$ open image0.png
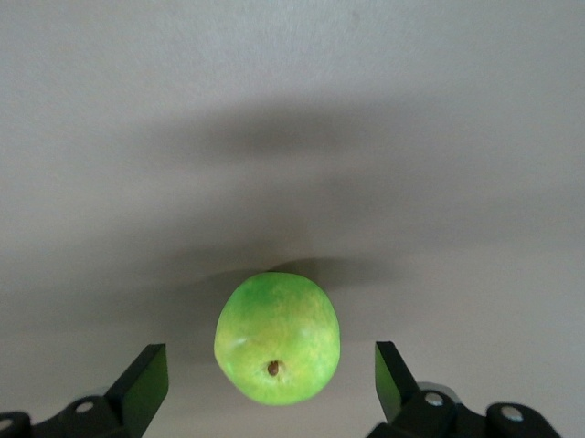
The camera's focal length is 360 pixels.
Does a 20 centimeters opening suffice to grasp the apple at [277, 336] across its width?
yes
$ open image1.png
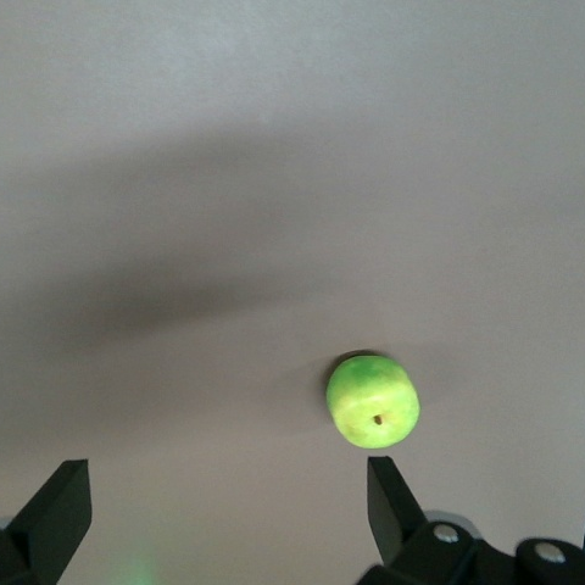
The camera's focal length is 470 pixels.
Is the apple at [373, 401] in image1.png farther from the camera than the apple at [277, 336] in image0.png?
yes
